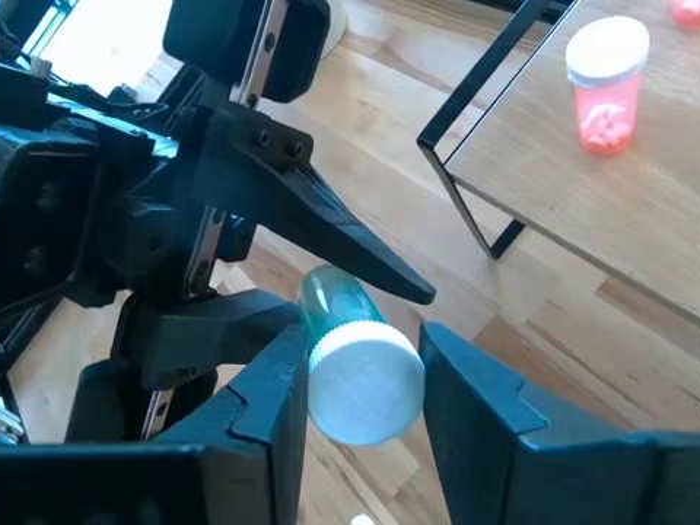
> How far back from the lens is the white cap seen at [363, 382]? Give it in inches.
3.7 inches
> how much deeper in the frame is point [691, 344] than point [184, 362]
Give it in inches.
6.0 inches
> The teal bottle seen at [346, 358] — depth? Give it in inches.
3.7 inches
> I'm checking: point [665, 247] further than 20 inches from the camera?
no
